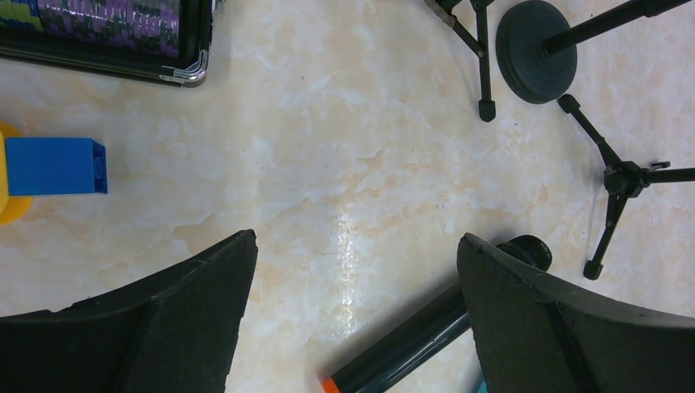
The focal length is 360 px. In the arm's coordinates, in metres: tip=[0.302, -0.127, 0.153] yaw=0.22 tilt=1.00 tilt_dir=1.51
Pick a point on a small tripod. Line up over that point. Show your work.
Small tripod: at (629, 178)
Spot straight below the gripper: (281, 233)
Offset right in the picture ≈ 0.384 m
Offset up in the picture ≈ 0.058 m
Picture right, in the arm's axes = (cos(yaw), sin(yaw)) = (cos(0.22), sin(0.22)) = (0.976, 0.218)
Picture up, in the arm's axes = (-sin(yaw), cos(yaw)) = (-0.218, 0.976)
Move = offset right × picture right + offset up × picture up = 0.384 × (0.976, 0.218) + 0.058 × (-0.218, 0.976) = (0.362, 0.140) m
Target = tip + move = (0.302, -0.127) + (0.362, 0.140) = (0.664, 0.013) m
Distance to move = √(0.362² + 0.140²) = 0.388 m
Lined up before the move (within 0.02 m)? 0.388 ≥ 0.02, so no
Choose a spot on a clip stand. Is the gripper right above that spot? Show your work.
Clip stand: at (486, 101)
Spot straight below the gripper: (281, 233)
Offset right in the picture ≈ 0.196 m
Offset up in the picture ≈ 0.126 m
Picture right, in the arm's axes = (cos(yaw), sin(yaw)) = (cos(0.22), sin(0.22)) = (0.976, 0.218)
Picture up, in the arm's axes = (-sin(yaw), cos(yaw)) = (-0.218, 0.976)
Move = offset right × picture right + offset up × picture up = 0.196 × (0.976, 0.218) + 0.126 × (-0.218, 0.976) = (0.164, 0.166) m
Target = tip + move = (0.302, -0.127) + (0.164, 0.166) = (0.466, 0.039) m
Distance to move = √(0.164² + 0.166²) = 0.233 m
Lined up (within 0.02 m)? 0.233 ≥ 0.02, so no
